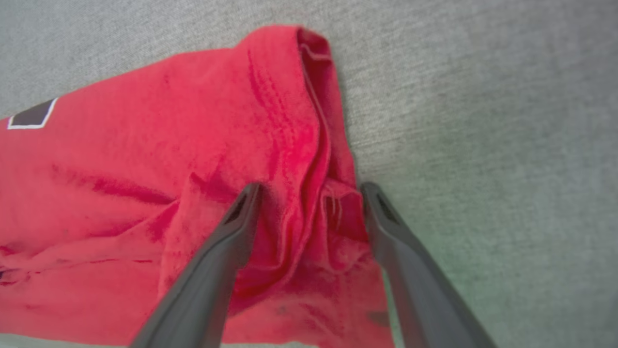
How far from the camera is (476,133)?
3.32 inches

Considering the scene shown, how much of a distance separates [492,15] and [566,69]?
2.9 centimetres

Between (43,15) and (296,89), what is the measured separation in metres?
0.188

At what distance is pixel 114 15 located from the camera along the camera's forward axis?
0.413 feet

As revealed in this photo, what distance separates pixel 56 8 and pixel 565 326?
0.967ft

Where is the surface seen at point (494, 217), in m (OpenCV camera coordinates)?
(0.063, 0.015, 0.085)

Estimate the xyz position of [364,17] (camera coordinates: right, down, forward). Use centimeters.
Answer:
(2.0, -5.7, 9.2)

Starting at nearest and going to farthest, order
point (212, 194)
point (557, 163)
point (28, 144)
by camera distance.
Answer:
point (557, 163)
point (212, 194)
point (28, 144)

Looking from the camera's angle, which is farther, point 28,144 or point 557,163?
point 28,144

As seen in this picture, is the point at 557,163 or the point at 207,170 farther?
the point at 207,170

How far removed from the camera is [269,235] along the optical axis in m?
0.102

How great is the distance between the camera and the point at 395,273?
7.3 centimetres

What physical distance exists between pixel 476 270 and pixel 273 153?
0.281 feet

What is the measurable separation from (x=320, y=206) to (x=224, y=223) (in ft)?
0.110

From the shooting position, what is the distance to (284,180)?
3.91 inches

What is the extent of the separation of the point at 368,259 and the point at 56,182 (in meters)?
0.160

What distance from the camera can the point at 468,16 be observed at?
83 mm

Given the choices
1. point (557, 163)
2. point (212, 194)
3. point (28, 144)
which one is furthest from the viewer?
point (28, 144)

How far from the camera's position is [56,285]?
14.1cm

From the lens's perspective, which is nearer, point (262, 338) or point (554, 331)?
point (554, 331)

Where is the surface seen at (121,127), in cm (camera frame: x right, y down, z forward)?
(-8.7, -2.1, 11.5)

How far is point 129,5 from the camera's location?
0.123 meters

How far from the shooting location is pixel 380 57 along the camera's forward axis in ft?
0.298
